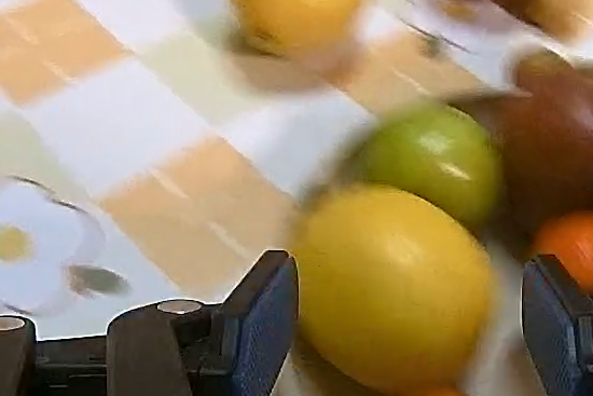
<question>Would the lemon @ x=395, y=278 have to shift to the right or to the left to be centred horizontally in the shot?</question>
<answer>left</answer>
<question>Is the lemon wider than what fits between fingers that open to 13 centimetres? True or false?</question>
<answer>false</answer>
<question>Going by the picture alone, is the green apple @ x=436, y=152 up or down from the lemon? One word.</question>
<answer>up</answer>
